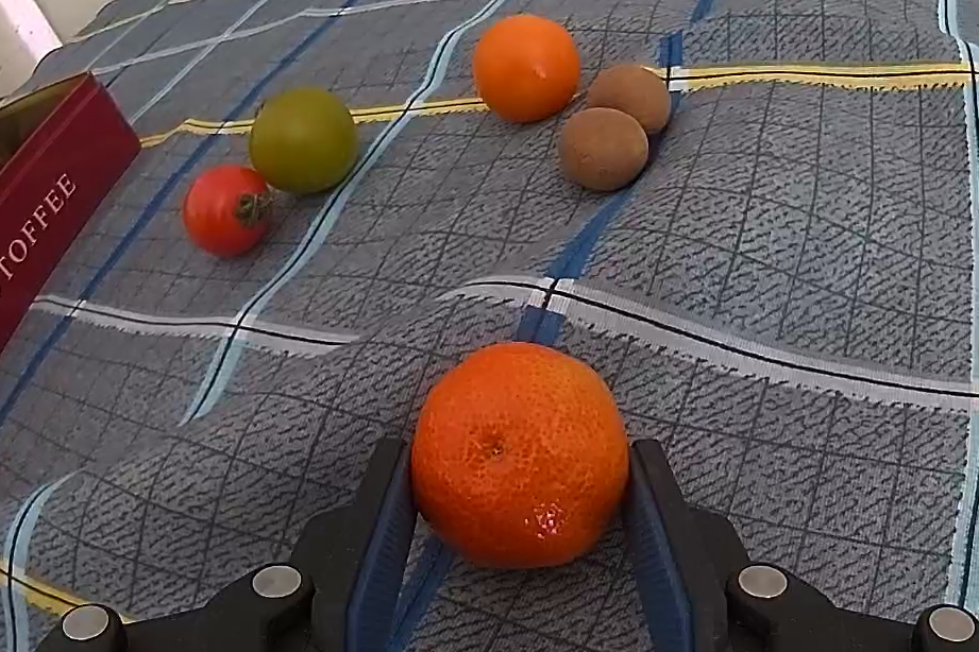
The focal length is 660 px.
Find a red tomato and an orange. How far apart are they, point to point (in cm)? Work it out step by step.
Red tomato: at (225, 211), depth ~ 19.5 cm
Orange: at (521, 456), depth ~ 10.2 cm
Difference across the image ~ 10.7 cm
Depth difference = 19.5 - 10.2 = 9.3 cm
Distance = sqrt(difference across the image**2 + depth difference**2) = sqrt(10.7**2 + 9.3**2) = 14.2 cm
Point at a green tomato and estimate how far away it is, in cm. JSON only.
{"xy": [302, 143], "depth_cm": 20.3}
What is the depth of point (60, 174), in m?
0.25
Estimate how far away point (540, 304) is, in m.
0.14
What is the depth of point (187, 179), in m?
0.26
